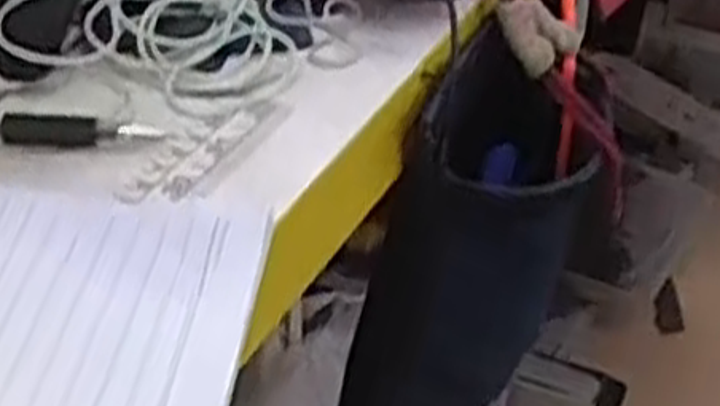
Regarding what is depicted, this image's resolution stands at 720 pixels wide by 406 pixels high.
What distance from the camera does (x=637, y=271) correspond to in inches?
52.63

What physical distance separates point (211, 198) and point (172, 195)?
0.048 feet

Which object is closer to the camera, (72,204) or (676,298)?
(72,204)

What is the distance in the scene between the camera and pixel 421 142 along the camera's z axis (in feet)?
1.488

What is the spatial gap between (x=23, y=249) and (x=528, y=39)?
0.219 meters

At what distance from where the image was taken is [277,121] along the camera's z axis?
424mm

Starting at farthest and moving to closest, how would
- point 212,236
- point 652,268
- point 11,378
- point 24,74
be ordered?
point 652,268, point 24,74, point 212,236, point 11,378

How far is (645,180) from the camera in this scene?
1.356 metres

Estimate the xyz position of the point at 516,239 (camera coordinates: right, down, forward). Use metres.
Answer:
(0.062, 0.014, 0.483)

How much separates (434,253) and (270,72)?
10.8 cm

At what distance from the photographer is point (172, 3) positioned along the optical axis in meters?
0.463

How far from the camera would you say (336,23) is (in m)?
0.466

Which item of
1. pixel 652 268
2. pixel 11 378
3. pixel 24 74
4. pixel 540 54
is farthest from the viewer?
pixel 652 268

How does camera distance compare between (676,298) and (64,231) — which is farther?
(676,298)

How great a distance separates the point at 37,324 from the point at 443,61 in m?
0.182

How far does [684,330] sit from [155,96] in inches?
42.11

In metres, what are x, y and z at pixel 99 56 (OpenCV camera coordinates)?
(-0.091, -0.051, 0.439)

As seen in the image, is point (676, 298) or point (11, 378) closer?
point (11, 378)

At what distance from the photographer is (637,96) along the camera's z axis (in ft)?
4.760

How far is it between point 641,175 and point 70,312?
42.78 inches

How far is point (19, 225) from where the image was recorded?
36.9 centimetres

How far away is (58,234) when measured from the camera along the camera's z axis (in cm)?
36.7

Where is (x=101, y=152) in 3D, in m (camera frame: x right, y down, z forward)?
(-0.083, -0.016, 0.401)
